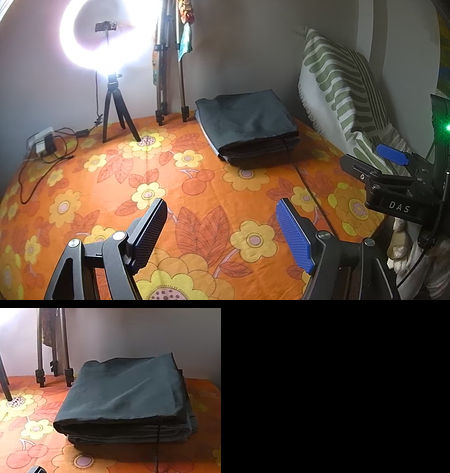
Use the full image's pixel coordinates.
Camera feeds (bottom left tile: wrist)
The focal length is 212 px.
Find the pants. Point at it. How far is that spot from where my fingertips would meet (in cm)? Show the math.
Where the fingertips would meet: pixel (134, 466), depth ≈ 12.9 cm
Pants: pixel (127, 402), depth ≈ 38.1 cm
Forward = object depth - fingertip depth = 38.1 - 12.9 = 25.2 cm
Right of the fingertips ≈ -1.2 cm
Down from the fingertips ≈ -4.9 cm
Total distance = √(forward² + right² + down²) = √(25.2² + (-1.2)² + (-4.9)²) = 25.7 cm
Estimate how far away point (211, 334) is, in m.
0.603
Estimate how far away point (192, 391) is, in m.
0.591
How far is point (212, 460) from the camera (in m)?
0.348
